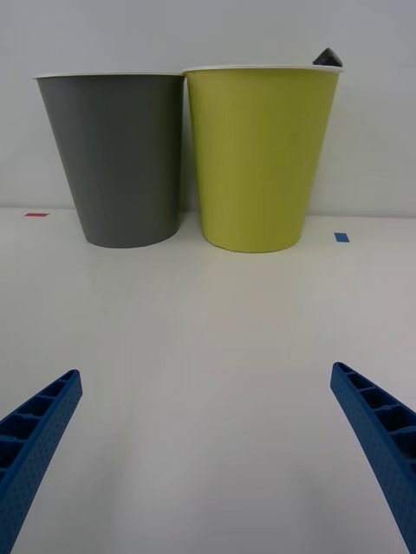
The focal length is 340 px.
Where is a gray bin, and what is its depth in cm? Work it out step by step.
Position in the image: (120, 154)
Edges: (110, 74), (110, 247)
Span in pixels = 247 − 74 = 173 px
True span ≈ 22.9 cm
Distance = focal length × true span / span in pixels = 340 × 22.9 / 173 = 45.0 cm
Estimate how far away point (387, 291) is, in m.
0.39
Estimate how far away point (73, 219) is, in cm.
63.6
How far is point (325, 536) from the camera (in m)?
0.18
